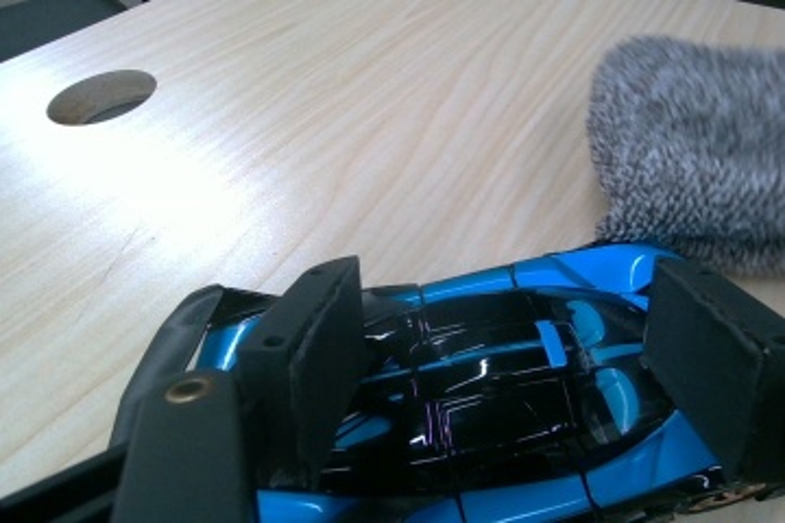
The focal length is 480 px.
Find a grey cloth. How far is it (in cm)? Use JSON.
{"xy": [740, 136], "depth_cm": 13.1}
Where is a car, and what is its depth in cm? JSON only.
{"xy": [513, 423], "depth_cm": 8.3}
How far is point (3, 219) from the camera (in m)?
0.18
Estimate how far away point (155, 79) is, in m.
0.24
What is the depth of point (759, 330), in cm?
6.7
